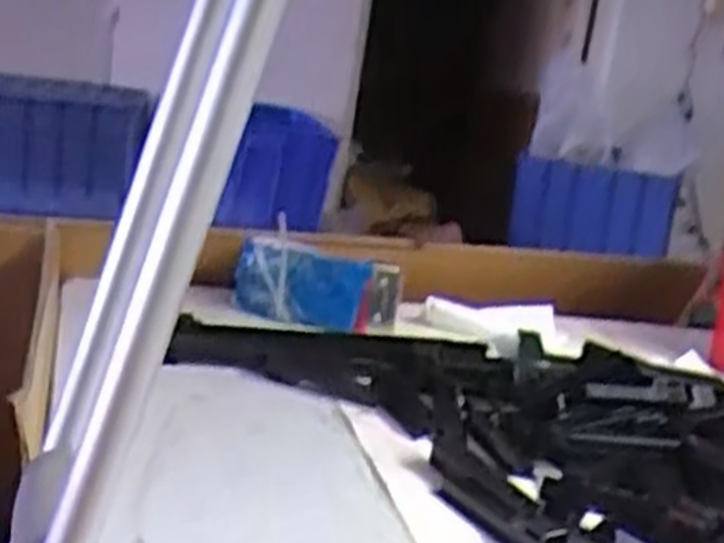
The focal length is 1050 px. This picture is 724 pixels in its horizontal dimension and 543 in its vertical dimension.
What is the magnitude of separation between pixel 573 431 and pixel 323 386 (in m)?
0.216

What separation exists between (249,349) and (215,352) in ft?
0.095

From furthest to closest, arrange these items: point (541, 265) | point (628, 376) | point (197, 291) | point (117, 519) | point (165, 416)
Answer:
1. point (541, 265)
2. point (197, 291)
3. point (628, 376)
4. point (165, 416)
5. point (117, 519)

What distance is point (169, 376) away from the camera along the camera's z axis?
85.6cm

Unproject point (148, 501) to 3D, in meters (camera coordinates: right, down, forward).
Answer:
(-0.127, 0.137, 0.620)

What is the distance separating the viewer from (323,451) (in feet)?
2.477

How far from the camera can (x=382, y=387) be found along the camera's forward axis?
2.870 ft

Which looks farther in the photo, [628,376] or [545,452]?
[628,376]

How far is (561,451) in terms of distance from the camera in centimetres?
76.5

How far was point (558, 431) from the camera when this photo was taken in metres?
0.785

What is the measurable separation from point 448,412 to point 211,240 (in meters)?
0.408

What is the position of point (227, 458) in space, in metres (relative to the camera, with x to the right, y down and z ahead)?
(-0.092, 0.127, 0.714)

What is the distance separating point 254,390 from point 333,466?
0.488 feet

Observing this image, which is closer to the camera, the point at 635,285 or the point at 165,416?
the point at 165,416

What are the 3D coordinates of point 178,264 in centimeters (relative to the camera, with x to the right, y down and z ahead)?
(-6.5, -0.3, 37.2)

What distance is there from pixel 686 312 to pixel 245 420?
2.525 feet

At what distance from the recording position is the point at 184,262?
1.234 feet

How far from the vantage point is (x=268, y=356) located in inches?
35.16

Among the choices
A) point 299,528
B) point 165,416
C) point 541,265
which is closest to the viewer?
point 299,528

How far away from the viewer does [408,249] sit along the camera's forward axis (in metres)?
1.237

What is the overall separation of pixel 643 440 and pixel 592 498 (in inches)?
4.11

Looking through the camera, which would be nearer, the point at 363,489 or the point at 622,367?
the point at 363,489

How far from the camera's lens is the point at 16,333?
95.0 centimetres
